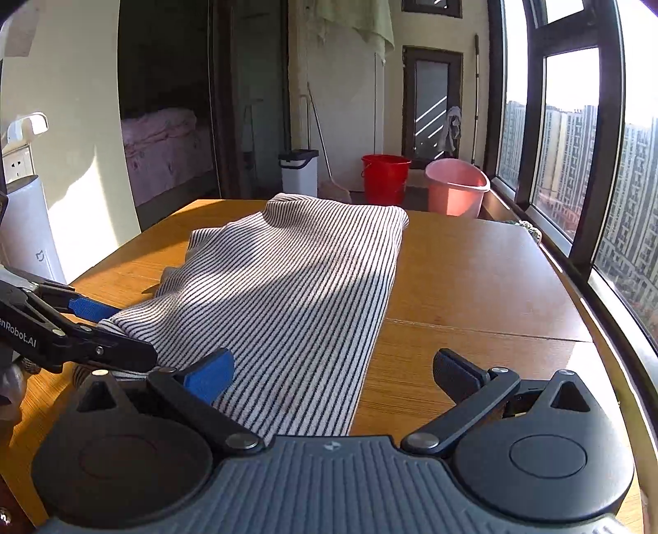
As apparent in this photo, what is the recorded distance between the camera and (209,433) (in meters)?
0.056

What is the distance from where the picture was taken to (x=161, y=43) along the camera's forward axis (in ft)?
3.587

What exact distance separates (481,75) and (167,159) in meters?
2.239

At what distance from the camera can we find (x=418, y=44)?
5.453 ft

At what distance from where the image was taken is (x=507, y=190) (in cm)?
167.7

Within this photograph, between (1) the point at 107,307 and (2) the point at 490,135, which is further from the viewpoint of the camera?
(2) the point at 490,135

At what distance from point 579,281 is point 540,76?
109.1cm

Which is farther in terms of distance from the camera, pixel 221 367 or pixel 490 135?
pixel 490 135

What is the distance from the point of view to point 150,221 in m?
1.601

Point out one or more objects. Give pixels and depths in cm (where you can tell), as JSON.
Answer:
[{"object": "red bucket", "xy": [385, 179], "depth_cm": 190.2}, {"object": "pink bucket", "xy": [457, 193], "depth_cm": 159.5}, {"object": "white bin", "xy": [299, 173], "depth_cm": 174.0}, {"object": "white appliance", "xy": [25, 238]}]

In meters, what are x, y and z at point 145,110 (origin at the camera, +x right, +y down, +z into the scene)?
(-1.066, -0.952, 1.285)

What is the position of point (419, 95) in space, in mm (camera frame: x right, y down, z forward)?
(629, -1348, 1891)

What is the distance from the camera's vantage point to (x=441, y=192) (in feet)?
5.399

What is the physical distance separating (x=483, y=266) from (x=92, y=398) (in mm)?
360

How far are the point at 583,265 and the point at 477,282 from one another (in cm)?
95.0

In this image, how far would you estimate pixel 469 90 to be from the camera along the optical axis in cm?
175.0

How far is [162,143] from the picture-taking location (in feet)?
4.978

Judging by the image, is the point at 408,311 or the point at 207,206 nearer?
the point at 408,311
